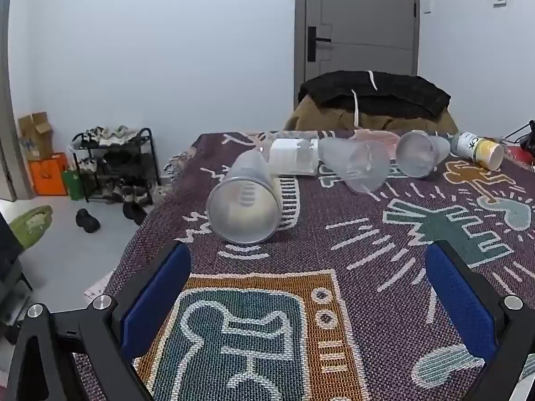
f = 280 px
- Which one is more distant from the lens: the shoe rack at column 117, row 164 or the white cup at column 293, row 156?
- Looks like the shoe rack.
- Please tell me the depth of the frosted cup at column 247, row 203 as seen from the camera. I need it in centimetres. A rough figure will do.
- Somewhere near 32 cm.
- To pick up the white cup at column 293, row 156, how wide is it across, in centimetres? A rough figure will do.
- Best guess: 9 cm.
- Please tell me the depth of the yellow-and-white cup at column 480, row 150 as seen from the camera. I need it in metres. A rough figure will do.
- About 0.55 m.
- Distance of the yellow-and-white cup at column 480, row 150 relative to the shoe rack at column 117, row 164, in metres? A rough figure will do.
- Best guess: 2.04 m.
